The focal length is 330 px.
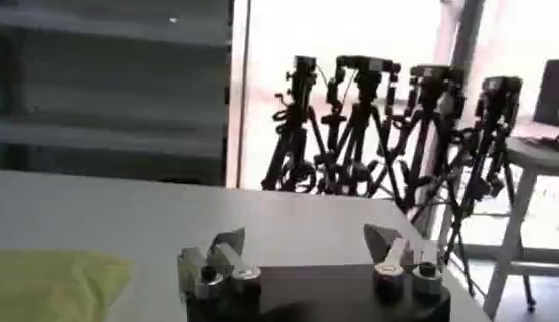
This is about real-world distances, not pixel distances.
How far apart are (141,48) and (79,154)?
1.724 ft

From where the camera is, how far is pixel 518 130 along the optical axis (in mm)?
1743

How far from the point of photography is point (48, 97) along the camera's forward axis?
145.0 cm

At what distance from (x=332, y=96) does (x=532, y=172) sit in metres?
0.83

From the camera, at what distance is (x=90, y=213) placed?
0.50 m

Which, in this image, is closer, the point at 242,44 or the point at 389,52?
the point at 242,44

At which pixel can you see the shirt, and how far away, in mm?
(34, 292), 332 mm

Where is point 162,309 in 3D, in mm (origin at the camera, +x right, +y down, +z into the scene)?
(-112, 142, 323)

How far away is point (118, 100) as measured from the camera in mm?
1459

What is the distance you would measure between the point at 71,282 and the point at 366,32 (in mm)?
1592

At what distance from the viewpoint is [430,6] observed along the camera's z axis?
1.59 m

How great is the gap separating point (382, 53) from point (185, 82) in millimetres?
953

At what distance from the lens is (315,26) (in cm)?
156.5

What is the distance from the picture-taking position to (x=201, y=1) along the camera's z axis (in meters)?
1.39

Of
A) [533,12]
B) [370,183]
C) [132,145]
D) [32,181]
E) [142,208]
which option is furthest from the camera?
[533,12]

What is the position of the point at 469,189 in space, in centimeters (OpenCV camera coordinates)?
(77.8, 11.7, 131.3)

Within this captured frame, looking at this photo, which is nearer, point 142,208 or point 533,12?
point 142,208

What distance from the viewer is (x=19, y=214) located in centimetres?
47.9
